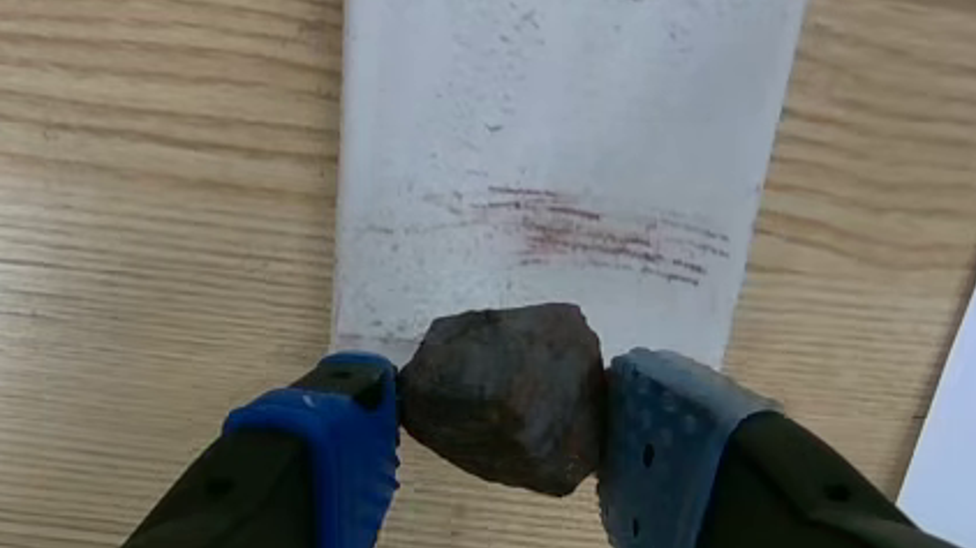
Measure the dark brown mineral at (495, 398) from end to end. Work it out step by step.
True size ≈ 3.2 cm
Opposite edges: (401, 398), (604, 398)
Size in the image = 604 − 401 = 203 px
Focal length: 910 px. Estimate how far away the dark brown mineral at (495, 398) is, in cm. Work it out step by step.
Distance from the camera = focal length × true size / size in the image = 910 × 3.2 / 203 = 14.3 cm
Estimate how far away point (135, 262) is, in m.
0.153
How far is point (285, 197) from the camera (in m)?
0.148
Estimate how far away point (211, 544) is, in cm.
9.2
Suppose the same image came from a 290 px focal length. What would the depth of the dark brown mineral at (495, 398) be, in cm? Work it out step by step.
Distance from the camera = focal length × true size / size in the image = 290 × 3.2 / 203 = 4.6 cm
